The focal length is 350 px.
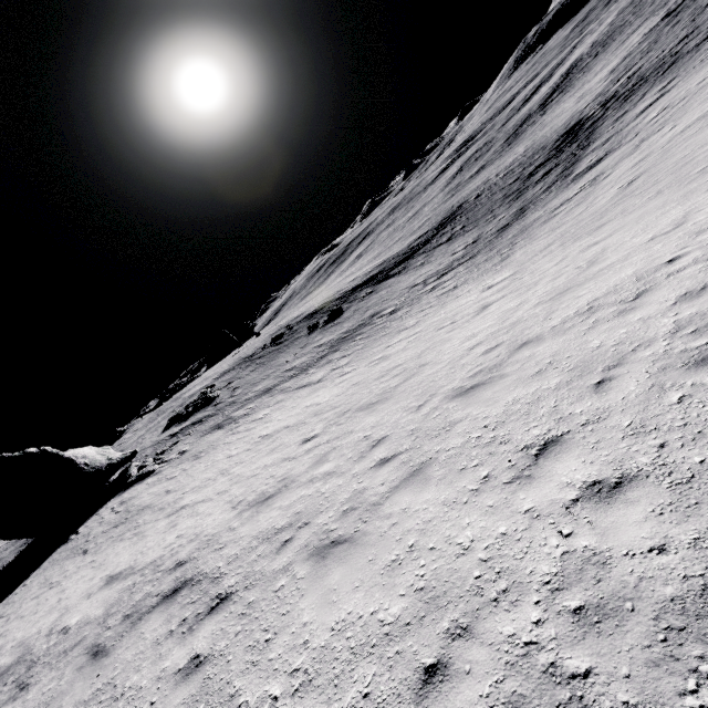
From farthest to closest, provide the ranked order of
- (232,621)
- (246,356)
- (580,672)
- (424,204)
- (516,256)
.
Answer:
(424,204), (246,356), (516,256), (232,621), (580,672)

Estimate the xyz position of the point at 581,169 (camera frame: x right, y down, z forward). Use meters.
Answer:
(15.54, -12.59, 24.20)

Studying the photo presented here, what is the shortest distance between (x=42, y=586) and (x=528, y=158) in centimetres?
4794

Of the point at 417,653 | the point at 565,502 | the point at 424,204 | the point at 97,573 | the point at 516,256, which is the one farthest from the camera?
the point at 424,204

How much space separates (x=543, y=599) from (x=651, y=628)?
0.74m

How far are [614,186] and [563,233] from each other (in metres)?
3.84

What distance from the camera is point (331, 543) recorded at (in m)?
5.65

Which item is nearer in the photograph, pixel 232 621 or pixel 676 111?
pixel 232 621

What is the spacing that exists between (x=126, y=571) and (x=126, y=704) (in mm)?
6140

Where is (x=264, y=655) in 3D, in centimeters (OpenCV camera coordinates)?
(-110, 373, 438)

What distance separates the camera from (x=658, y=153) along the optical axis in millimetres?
16297

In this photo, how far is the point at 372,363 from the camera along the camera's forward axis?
56.2 feet

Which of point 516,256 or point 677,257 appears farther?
point 516,256

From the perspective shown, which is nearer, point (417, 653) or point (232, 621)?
point (417, 653)

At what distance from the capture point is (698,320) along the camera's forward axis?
194 inches

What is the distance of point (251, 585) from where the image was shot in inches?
235

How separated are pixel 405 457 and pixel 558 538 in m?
3.49

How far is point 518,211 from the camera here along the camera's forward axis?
1083 inches

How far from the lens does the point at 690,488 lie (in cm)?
302

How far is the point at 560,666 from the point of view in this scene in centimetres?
252

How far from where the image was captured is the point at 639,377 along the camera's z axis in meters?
4.64

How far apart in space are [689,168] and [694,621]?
1547 cm

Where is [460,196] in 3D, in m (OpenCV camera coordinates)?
(14.19, -20.96, 47.06)
